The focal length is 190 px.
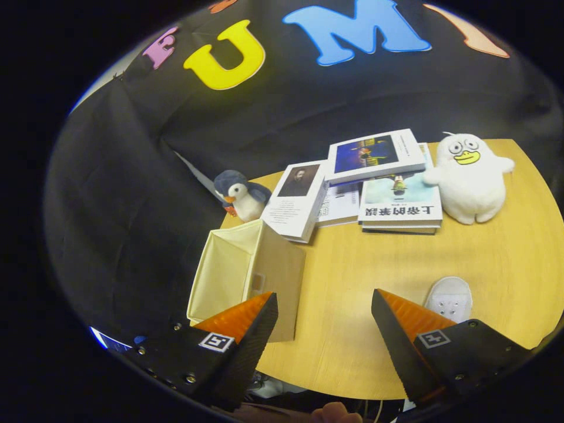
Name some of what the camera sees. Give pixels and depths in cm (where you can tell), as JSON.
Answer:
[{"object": "desk", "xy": [353, 276], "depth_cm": 36.5}, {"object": "tabletop", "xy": [501, 247]}]

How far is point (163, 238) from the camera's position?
0.92 meters

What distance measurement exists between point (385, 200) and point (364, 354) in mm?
364

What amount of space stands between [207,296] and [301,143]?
2.219 feet

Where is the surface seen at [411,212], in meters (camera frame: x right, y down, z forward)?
(0.238, 0.000, 0.300)

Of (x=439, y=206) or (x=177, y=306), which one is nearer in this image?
(x=439, y=206)

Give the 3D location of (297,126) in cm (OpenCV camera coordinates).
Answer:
(4.2, -36.4, 65.1)

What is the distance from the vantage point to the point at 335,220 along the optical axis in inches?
18.20

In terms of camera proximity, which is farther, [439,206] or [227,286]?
[227,286]

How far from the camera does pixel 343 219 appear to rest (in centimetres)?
45.2

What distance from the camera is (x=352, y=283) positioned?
358 mm

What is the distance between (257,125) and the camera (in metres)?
0.71

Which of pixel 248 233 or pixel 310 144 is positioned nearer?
pixel 248 233

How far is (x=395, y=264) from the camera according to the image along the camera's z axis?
1.063ft

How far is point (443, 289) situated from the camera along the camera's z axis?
0.670ft

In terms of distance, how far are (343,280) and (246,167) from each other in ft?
2.58

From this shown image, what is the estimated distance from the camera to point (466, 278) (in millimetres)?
209

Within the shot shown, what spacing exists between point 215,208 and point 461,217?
1268 millimetres
